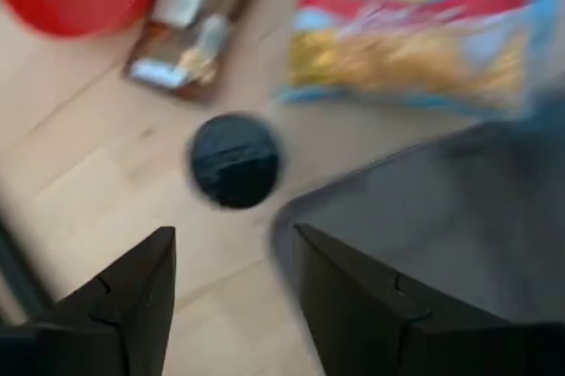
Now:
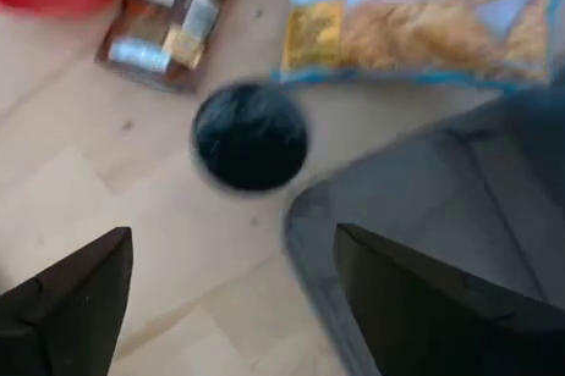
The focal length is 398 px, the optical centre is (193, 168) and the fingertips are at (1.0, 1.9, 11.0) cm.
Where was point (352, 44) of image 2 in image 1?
[347, 68]
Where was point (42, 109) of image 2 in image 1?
[76, 116]
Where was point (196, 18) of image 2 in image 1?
[208, 40]
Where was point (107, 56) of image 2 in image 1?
[130, 73]
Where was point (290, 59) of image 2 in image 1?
[293, 78]
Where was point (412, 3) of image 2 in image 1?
[400, 34]
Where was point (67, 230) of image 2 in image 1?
[96, 222]
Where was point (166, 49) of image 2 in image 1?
[181, 69]
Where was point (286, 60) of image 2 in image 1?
[290, 78]
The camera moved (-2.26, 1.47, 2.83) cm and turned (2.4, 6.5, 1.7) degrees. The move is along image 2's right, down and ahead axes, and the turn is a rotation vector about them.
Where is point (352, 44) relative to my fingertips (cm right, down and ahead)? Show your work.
Same point in image 1: (347, 68)
Lens distortion: small
Without the rotation = (347, 68) rotated by (-2.4, -6.5, -1.7) degrees = (293, 85)
Parallax in x = 293 - 352 = -59 px
Pixels from centre = 293 - 193 = 100 px
Depth = (focal length · move right - pixels from centre · move ahead) / parallax = (398 · (-2.26) - 100 · 2.83) / (-59) = (-899.48 - 283) / (-59) = -1182.48 / (-59) = 20.0 cm
Right of the camera = (x - centre x) · depth / focal length = (352 - 193) · 20.0 / 398 = 8.0 cm
Down from the camera = (y - centre y) · depth / focal length = (44 - 168) · 20.0 / 398 = -6.2 cm
From the fingertips = (right, down, depth) - fingertips = (8.0, -6.2, 20.0) - (1.0, 1.9, 11.0) = (7.0, -8.1, 9.0) cm
Is that point where the fingertips would close? no
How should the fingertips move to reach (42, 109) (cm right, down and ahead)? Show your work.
Same point in image 1: (76, 116)
Lens distortion: small
Without the rotation = (76, 116) rotated by (-2.4, -6.5, -1.7) degrees = (24, 135)
Parallax in y = 135 - 109 = 26 px
Pixels from centre = 135 - 168 = -33 px
Depth = (focal length · move down - pixels from centre · move ahead) / parallax = (398 · 1.47 - (-33) · 2.83) / 26 = (585.06 - (-93.39)) / 26 = 678.45 / 26 = 26.1 cm
Right of the camera ≈ -10.0 cm
Down from the camera ≈ -4.0 cm
From the fingertips = (right, down, depth) - fingertips = (-10.0, -4.0, 26.1) - (1.0, 1.9, 11.0) = (-11.0, -5.9, 15.1) cm
Is that point where the fingertips would close? no
